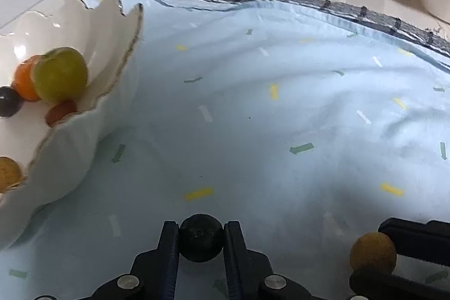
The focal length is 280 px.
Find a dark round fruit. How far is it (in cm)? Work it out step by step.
Position in the image: (201, 244)
Edges: (201, 213), (201, 262)
Apparent span = 262 - 213 = 49 px
Real span ≈ 2.2 cm
Depth = focal length × real span / apparent span = 280 × 2.2 / 49 = 12.6 cm
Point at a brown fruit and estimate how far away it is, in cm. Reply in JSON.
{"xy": [372, 251], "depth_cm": 9.7}
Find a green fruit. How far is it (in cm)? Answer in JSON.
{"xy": [60, 74], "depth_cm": 18.4}
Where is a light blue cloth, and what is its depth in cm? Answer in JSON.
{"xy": [295, 103], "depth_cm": 19.0}
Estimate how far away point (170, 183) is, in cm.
16.0
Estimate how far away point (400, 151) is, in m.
0.154
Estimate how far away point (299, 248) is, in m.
0.127
